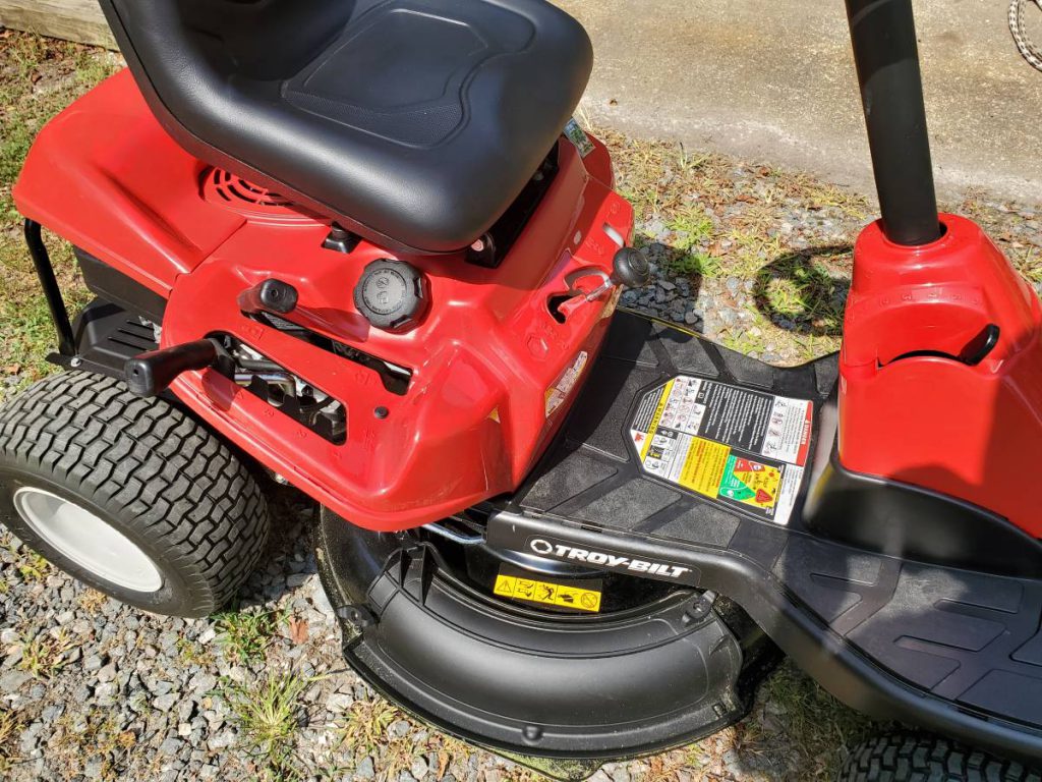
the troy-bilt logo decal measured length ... 0.19 m
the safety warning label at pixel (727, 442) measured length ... 0.21 m
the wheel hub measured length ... 0.23 m
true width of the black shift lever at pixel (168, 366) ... 0.03 m
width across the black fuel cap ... 0.08 m
